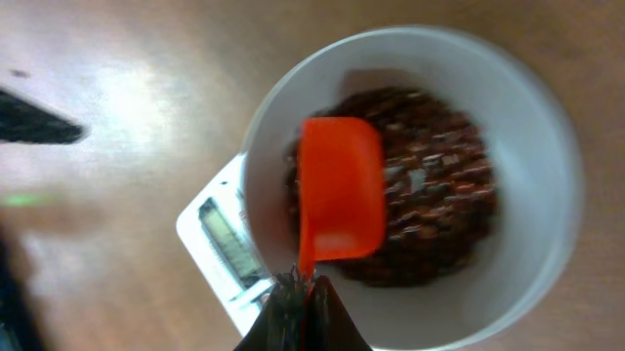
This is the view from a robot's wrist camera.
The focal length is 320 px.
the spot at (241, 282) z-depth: 21.5 cm.
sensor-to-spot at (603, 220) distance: 16.4 cm.
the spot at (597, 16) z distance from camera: 16.6 cm.
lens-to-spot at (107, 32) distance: 28.4 cm.
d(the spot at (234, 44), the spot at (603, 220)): 25.5 cm.
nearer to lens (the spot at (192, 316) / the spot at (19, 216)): The spot at (192, 316).
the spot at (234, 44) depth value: 24.0 cm.
